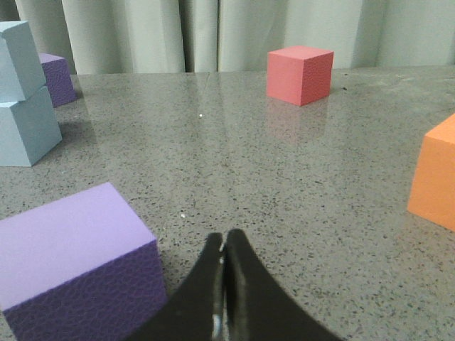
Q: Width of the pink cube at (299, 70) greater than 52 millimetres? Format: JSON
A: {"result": true}
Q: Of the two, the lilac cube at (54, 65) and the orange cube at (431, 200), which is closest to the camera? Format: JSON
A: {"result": "orange cube"}
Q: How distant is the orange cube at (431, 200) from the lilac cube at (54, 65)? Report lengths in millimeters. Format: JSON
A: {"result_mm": 459}
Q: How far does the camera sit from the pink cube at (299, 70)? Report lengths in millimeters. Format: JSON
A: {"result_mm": 435}
